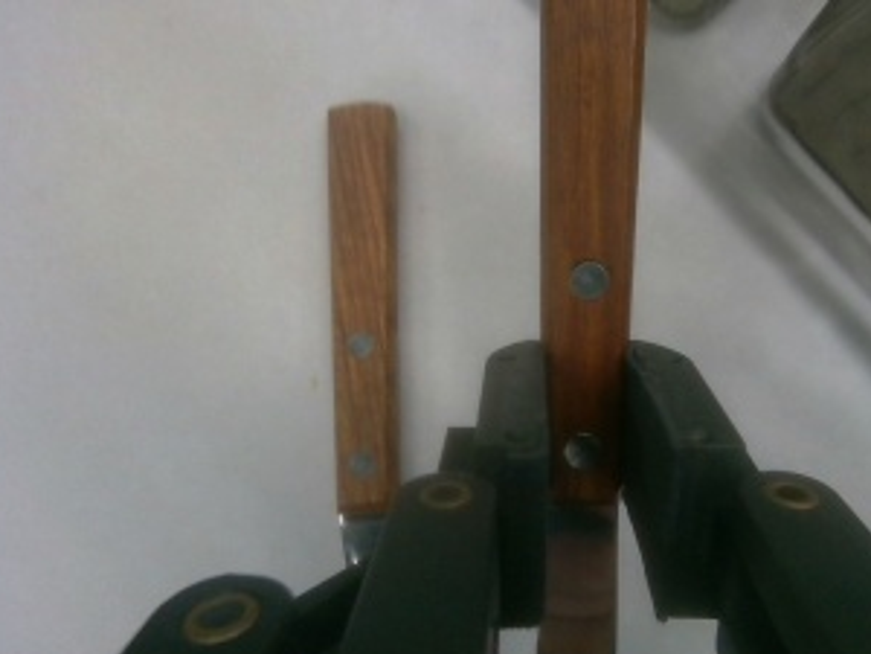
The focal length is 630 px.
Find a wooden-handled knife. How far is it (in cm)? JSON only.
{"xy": [358, 123], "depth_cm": 15.4}
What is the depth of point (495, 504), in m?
0.067
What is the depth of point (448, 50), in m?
0.168
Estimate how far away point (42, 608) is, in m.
0.147
